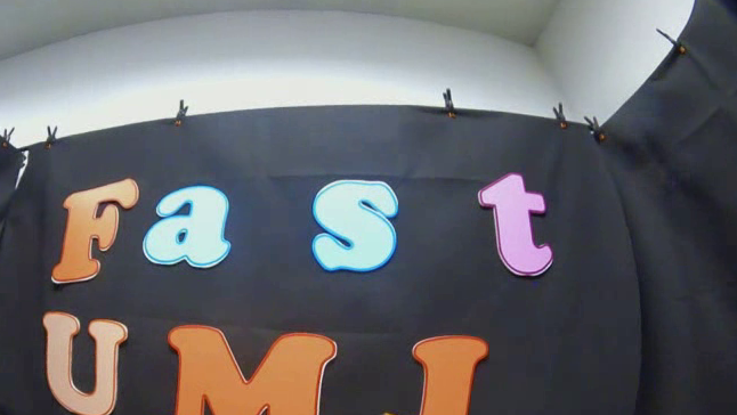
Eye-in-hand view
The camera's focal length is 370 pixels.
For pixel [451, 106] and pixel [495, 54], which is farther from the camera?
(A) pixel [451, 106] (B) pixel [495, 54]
(B)
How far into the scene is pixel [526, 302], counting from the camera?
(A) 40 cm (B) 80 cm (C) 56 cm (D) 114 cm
(B)
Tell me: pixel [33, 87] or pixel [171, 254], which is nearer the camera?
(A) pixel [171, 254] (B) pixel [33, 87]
(A)
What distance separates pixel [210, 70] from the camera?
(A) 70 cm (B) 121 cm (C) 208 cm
(C)
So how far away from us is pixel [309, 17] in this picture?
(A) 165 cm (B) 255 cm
(B)
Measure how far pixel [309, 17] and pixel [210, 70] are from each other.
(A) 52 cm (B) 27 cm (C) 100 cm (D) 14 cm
(C)
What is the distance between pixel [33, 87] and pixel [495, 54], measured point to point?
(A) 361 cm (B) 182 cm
(A)
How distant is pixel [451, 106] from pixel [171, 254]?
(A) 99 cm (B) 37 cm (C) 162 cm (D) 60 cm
(A)
